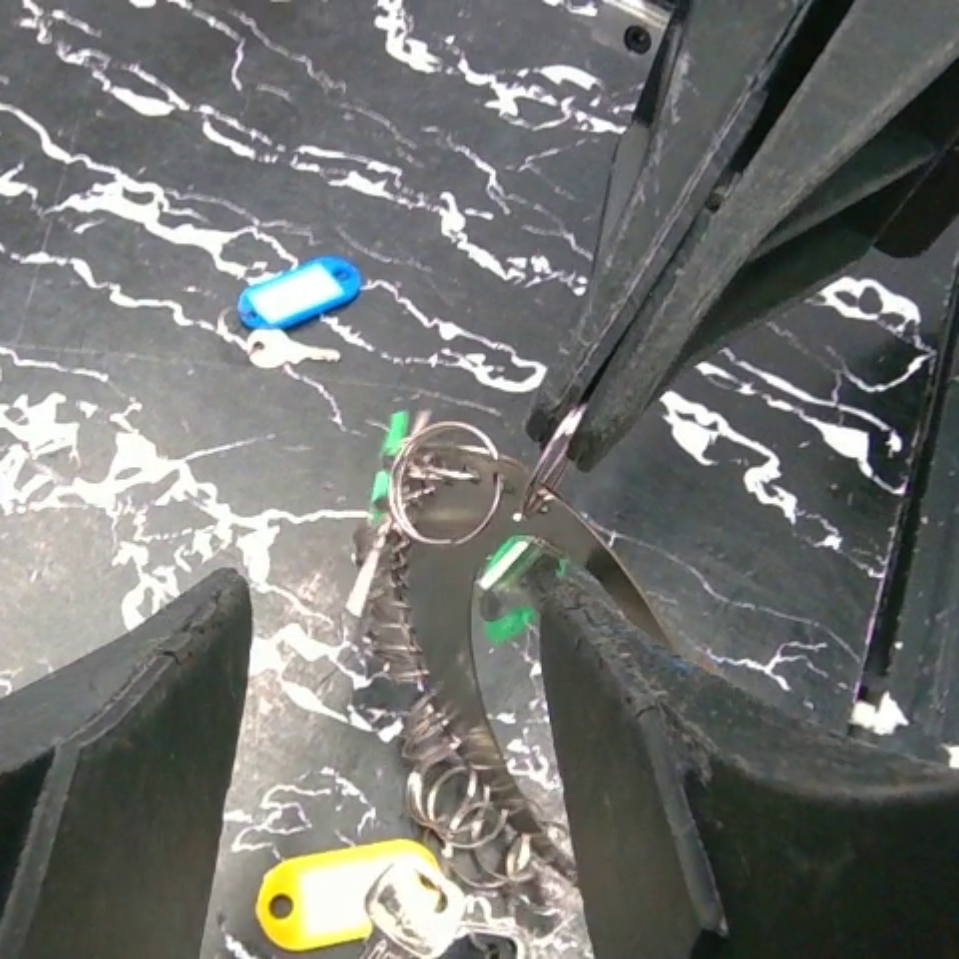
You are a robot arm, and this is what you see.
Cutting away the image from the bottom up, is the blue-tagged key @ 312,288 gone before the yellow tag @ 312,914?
no
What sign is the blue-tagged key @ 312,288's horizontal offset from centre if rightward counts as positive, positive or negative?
negative
